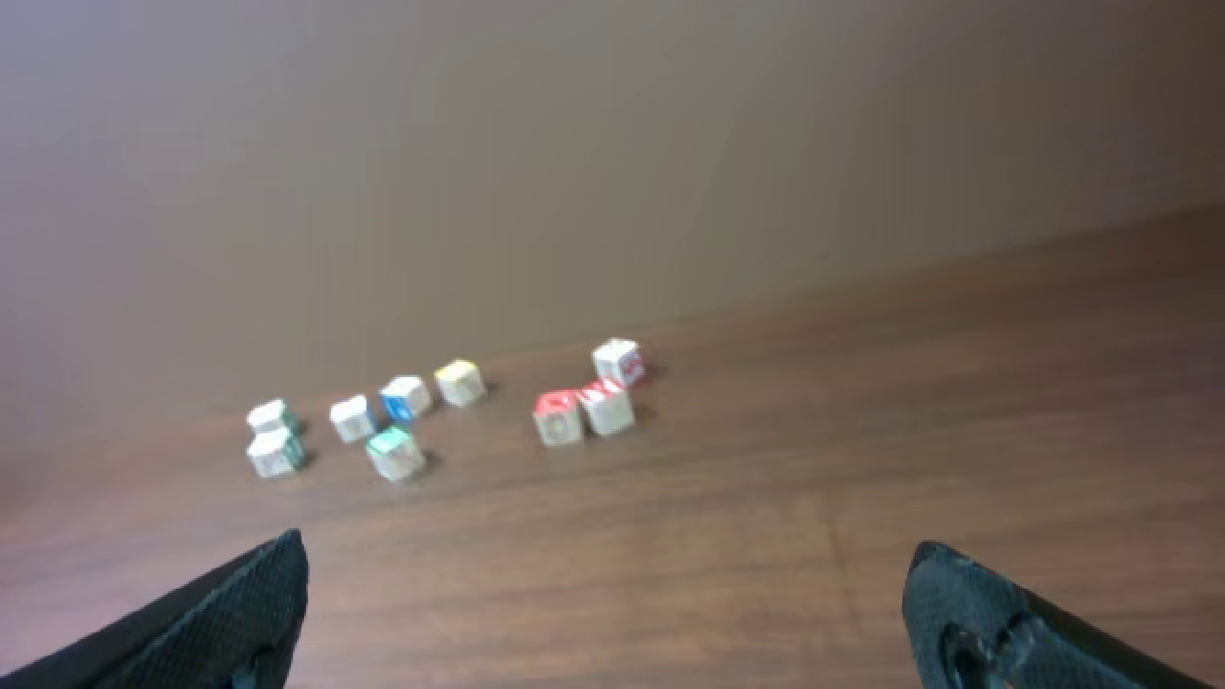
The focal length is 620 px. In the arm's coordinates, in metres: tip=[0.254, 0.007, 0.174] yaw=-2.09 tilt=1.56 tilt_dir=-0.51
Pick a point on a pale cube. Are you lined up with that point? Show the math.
Pale cube: pixel (559, 420)
Where the gripper would land if lowered straight down: below the picture
Offset right in the picture ≈ -0.080 m
Offset up in the picture ≈ 0.327 m
Picture right, in the arm's axes = (cos(yaw), sin(yaw)) = (cos(-2.09), sin(-2.09)) = (-0.496, -0.868)
Picture up, in the arm's axes = (-sin(yaw), cos(yaw)) = (0.868, -0.496)
Move = offset right × picture right + offset up × picture up = -0.080 × (-0.496, -0.868) + 0.327 × (0.868, -0.496) = (0.324, -0.093) m
New position = tip + move = (0.254, 0.007) + (0.324, -0.093) = (0.578, -0.086) m
Distance to move = √(0.324² + (-0.093)²) = 0.337 m
Lined up (within 0.02 m)? 0.337 ≥ 0.02, so no
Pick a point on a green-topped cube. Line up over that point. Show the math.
Green-topped cube: pixel (393, 450)
Where the gripper would land if lowered straight down: below the picture
Offset right in the picture ≈ -0.213 m
Offset up in the picture ≈ 0.326 m
Picture right, in the arm's axes = (cos(yaw), sin(yaw)) = (cos(-2.09), sin(-2.09)) = (-0.496, -0.868)
Picture up, in the arm's axes = (-sin(yaw), cos(yaw)) = (0.868, -0.496)
Move = offset right × picture right + offset up × picture up = -0.213 × (-0.496, -0.868) + 0.326 × (0.868, -0.496) = (0.389, 0.023) m
New position = tip + move = (0.254, 0.007) + (0.389, 0.023) = (0.643, 0.030) m
Distance to move = √(0.389² + 0.023²) = 0.390 m
Lined up already (within 0.02 m)? 0.390 ≥ 0.02, so no
